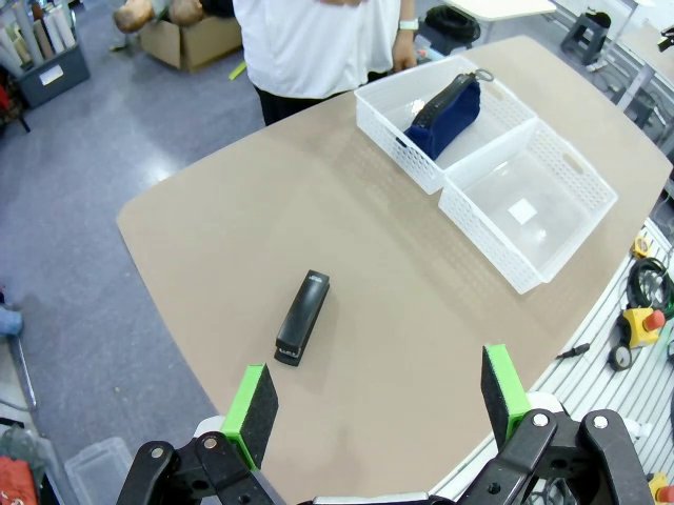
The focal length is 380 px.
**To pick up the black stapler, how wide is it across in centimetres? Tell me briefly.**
roughly 3.5 cm

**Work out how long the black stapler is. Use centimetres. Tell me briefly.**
About 12.2 cm, I think.

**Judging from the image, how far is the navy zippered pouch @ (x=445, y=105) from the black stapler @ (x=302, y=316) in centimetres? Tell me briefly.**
They're about 40.5 cm apart.

